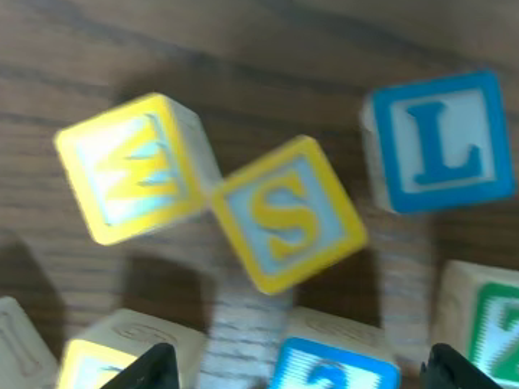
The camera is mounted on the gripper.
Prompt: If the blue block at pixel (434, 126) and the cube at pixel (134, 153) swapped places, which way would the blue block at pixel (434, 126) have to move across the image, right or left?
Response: left

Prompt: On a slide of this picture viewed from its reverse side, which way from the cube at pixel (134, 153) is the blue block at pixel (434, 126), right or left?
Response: left

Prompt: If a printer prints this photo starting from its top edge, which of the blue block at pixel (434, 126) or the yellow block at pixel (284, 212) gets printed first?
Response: the blue block

